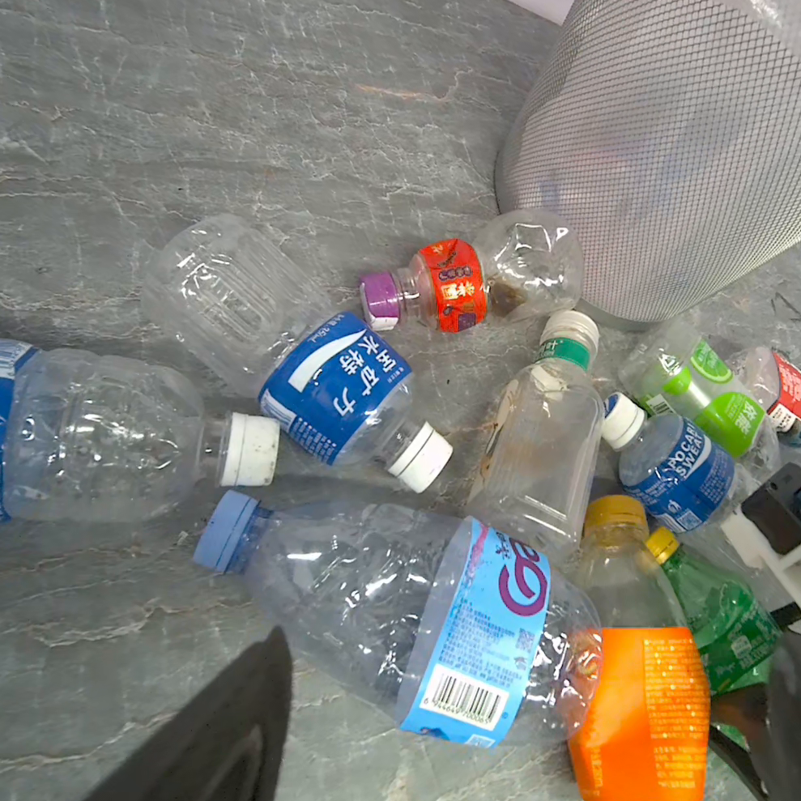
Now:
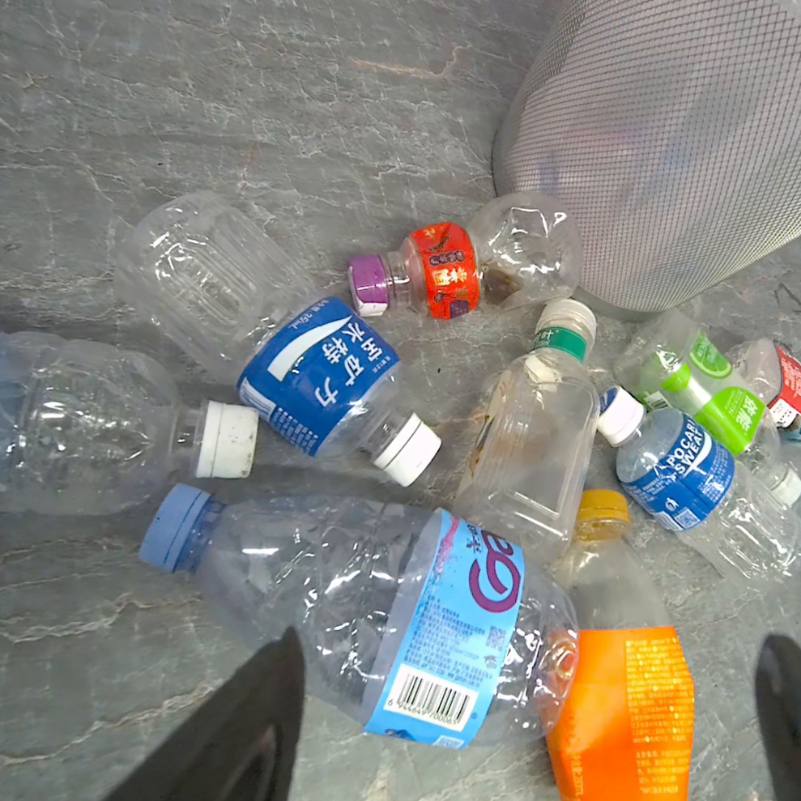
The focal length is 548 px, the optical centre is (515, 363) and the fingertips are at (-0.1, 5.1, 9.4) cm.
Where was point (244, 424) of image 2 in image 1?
[267, 434]
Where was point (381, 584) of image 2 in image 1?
[417, 587]
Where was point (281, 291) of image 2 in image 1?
[299, 307]
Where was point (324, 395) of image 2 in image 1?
[342, 405]
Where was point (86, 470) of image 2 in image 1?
[120, 478]
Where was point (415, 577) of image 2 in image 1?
[448, 581]
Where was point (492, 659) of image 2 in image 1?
[521, 660]
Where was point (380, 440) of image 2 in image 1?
[394, 448]
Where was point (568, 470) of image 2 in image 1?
[576, 476]
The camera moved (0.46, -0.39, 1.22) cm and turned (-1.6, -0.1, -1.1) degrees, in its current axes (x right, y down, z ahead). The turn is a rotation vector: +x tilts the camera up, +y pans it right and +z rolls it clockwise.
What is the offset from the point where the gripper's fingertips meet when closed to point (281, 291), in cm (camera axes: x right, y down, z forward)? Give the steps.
Match in image 1: (299, 307)
Lens distortion: small
Corrected for the turn = (299, 307) rotated by (1.6, 0.1, 1.1) degrees = (301, 287)
Disparity in x = 301 - 281 = 20 px
Pixels from centre = 301 - 515 = -214 px
Depth = (focal length * move right - pixels from centre * move ahead) / disparity = (548 * 0.46 - (-214) * 1.22) / 20 = (252.08 - (-261.08)) / 20 = 513.16 / 20 = 25.7 cm
Right of the camera: about -11.0 cm
Down from the camera: about -3.1 cm
Offset = (right, down, depth) - fingertips = (-11.0, -3.1, 25.7) - (-0.1, 5.1, 9.4) = (-10.9, -8.2, 16.3) cm
Would the fingertips close on that exact spot? no
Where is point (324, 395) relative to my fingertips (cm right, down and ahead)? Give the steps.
Match in image 1: (342, 405)
Lens distortion: small
Corrected for the turn = (342, 405) rotated by (1.6, 0.1, 1.1) degrees = (343, 386)
Disparity in x = 343 - 324 = 19 px
Pixels from centre = 343 - 515 = -172 px
Depth = (focal length * move right - pixels from centre * move ahead) / disparity = (548 * 0.46 - (-172) * 1.22) / 19 = (252.08 - (-209.84)) / 19 = 461.92 / 19 = 24.3 cm
Right of the camera = (x - centre x) * depth / focal length = (324 - 515) * 24.3 / 548 = -8.5 cm
Down from the camera = (y - centre y) * depth / focal length = (395 - 363) * 24.3 / 548 = 1.4 cm
Offset = (right, down, depth) - fingertips = (-8.5, 1.4, 24.3) - (-0.1, 5.1, 9.4) = (-8.4, -3.7, 14.9) cm
Would the fingertips close on that exact spot? no
